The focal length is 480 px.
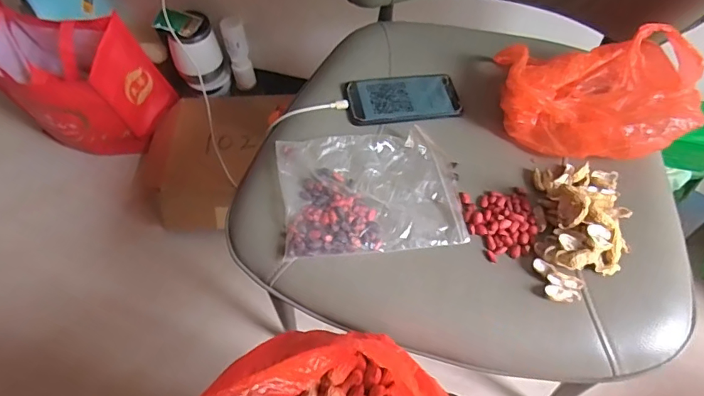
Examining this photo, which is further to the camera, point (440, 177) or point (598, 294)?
point (440, 177)

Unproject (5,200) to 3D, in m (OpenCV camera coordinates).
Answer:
(-0.801, 0.006, 1.140)

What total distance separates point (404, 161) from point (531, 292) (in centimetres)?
19.1

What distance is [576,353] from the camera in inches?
17.30

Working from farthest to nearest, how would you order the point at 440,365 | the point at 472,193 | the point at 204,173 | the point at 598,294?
the point at 204,173 → the point at 440,365 → the point at 472,193 → the point at 598,294

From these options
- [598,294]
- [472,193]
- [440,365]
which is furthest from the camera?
[440,365]

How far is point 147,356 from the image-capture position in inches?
36.47

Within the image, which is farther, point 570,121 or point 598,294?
point 570,121

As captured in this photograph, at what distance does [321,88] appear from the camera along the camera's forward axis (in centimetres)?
59.8

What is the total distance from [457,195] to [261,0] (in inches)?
26.46

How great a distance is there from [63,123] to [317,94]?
2.232 ft

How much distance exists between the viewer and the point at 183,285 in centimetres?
94.0

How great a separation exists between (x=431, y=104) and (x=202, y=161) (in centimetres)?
56.3

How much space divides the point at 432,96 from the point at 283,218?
0.24m

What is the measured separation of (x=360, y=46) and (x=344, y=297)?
1.136 feet

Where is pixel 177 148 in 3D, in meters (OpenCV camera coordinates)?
(-0.352, -0.100, 0.984)

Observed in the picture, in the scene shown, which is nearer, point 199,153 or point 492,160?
point 492,160

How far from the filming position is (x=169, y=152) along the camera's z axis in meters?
0.99

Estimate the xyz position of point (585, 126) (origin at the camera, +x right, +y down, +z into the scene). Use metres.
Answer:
(0.257, -0.079, 0.520)

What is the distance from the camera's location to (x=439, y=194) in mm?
511

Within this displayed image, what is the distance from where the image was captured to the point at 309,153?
531 mm

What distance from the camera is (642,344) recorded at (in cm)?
43.3

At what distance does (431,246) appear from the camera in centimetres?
48.1
